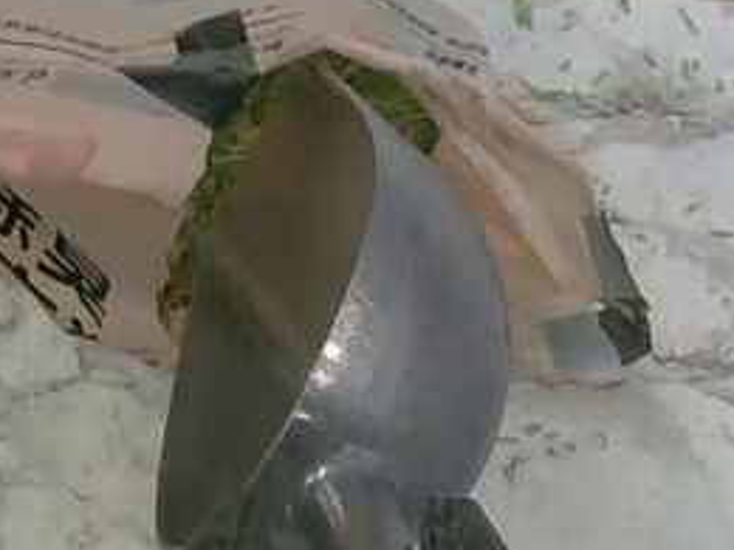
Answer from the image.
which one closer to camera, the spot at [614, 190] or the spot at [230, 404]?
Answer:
Comparing the spot at [614, 190] with the spot at [230, 404], the nearer to the camera is the spot at [230, 404].
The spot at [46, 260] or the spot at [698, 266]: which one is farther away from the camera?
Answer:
Comparing how far the spot at [46, 260] and the spot at [698, 266] are from the camera, the farther is the spot at [698, 266].
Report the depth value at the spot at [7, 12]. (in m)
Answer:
The depth of the spot at [7, 12] is 0.228 m.
